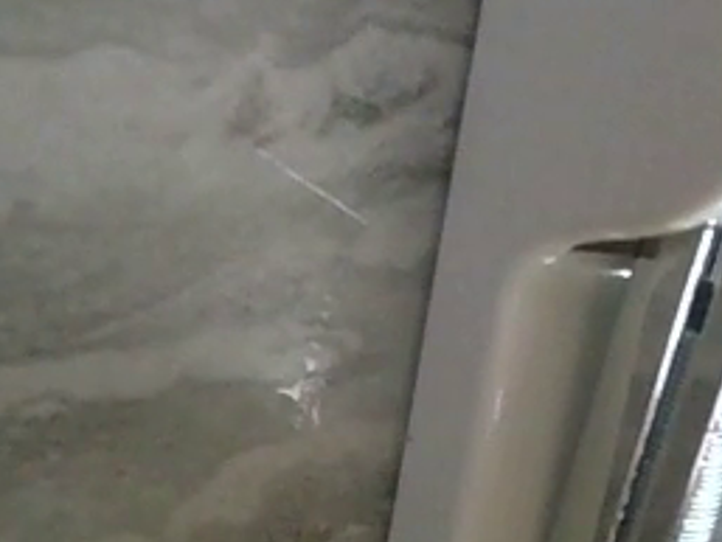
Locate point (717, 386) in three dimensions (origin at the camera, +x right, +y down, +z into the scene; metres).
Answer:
(0.020, 0.006, 0.060)

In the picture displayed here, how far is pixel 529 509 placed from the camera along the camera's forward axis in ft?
0.223

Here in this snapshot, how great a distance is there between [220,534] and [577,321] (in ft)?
0.082

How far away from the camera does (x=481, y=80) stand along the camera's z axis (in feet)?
0.215

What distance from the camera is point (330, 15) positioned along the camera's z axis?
6.3 centimetres

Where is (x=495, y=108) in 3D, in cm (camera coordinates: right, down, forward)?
(0.8, -0.9, 6.4)

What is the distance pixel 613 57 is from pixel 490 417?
0.072 ft

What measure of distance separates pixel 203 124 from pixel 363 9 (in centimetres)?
1.1

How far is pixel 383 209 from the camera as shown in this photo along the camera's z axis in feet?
0.223

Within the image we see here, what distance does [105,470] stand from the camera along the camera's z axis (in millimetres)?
63

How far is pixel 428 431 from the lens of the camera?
70 millimetres

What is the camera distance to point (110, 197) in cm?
6.0

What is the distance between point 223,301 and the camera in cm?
6.4

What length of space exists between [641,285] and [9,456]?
3.5cm

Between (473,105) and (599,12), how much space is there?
11 mm

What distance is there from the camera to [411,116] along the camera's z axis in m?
0.067

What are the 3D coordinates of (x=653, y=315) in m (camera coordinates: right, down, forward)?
(0.017, 0.003, 0.061)
